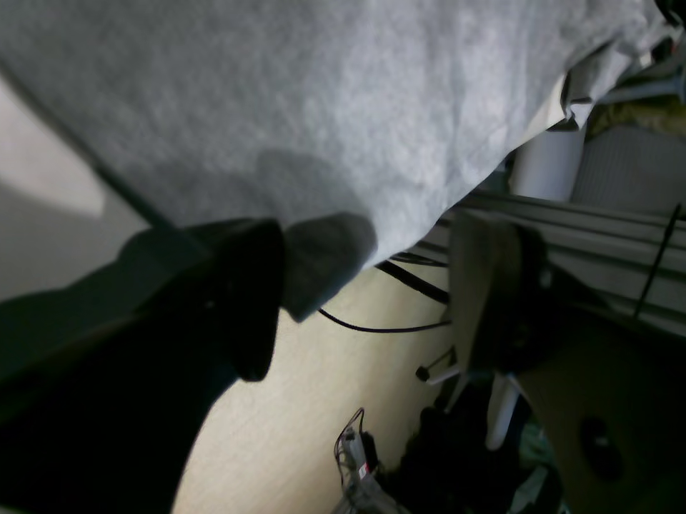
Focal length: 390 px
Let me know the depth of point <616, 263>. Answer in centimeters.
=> around 27.1 cm
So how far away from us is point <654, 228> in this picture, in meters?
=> around 0.264 m
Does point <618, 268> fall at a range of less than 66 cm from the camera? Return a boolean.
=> true
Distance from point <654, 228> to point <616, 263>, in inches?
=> around 1.4 in
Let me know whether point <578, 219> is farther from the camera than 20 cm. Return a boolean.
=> true
